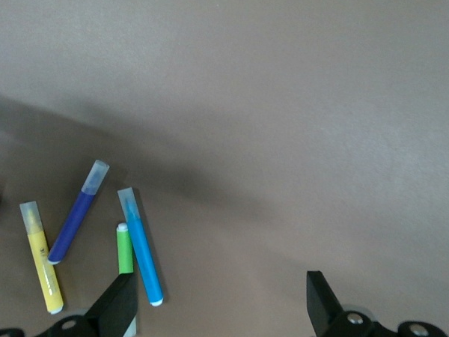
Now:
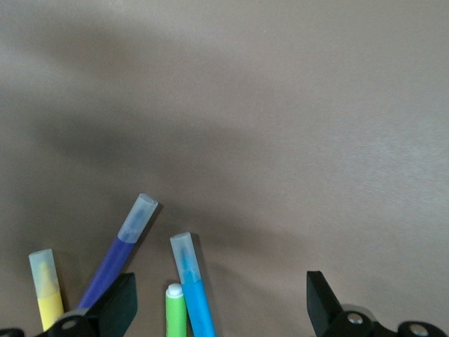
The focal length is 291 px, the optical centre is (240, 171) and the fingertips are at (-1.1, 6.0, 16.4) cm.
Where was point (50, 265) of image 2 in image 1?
[35, 212]
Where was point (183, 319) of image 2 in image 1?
[129, 246]
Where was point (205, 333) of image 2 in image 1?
[143, 255]
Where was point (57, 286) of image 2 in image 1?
[41, 226]
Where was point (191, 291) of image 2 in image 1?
[133, 226]
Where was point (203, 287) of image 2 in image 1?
[141, 223]
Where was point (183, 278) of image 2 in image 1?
[127, 218]
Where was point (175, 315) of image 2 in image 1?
[122, 243]
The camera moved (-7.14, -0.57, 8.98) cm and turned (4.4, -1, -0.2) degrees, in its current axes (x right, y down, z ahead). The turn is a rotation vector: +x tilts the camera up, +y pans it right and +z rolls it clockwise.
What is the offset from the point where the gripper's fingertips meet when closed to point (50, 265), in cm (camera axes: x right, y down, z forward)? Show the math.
Match in image 1: (35, 212)
Lens distortion: small
Corrected for the turn = (35, 212) rotated by (-4.4, 1, 0.2) degrees = (40, 234)
Shift in y = 234 - 265 = -31 px
Pixels from centre = 234 - 171 = 63 px
Depth = (focal length · move down - pixels from centre · move ahead) / shift = (291 · (-0.57) - 63 · 8.98) / (-31) = (-165.87 - 565.74) / (-31) = -731.61 / (-31) = 23.6 cm
Right of the camera ≈ -15.6 cm
Down from the camera ≈ 7.7 cm
From the fingertips = (right, down, depth) - fingertips = (-15.6, 7.7, 23.6) - (-1.1, 6.0, 16.4) = (-14.5, 1.7, 7.2) cm
Between the fingers? no
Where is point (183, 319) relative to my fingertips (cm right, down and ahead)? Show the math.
Match in image 1: (129, 246)
Lens distortion: small
Corrected for the turn = (129, 246) rotated by (-4.4, 1, 0.2) degrees = (132, 269)
Shift in x = 132 - 183 = -51 px
Pixels from centre = 132 - 240 = -108 px
Depth = (focal length · move right - pixels from centre · move ahead) / shift = (291 · (-7.14) - (-108) · 8.98) / (-51) = (-2077.74 - (-969.84)) / (-51) = -1107.9 / (-51) = 21.7 cm
Right of the camera = (x - centre x) · depth / focal length = (183 - 240) · 21.7 / 291 = -4.3 cm
Down from the camera = (y - centre y) · depth / focal length = (319 - 171) · 21.7 / 291 = 11.0 cm
From the fingertips = (right, down, depth) - fingertips = (-4.3, 11.0, 21.7) - (-1.1, 6.0, 16.4) = (-3.2, 5.0, 5.3) cm
Between the fingers? no
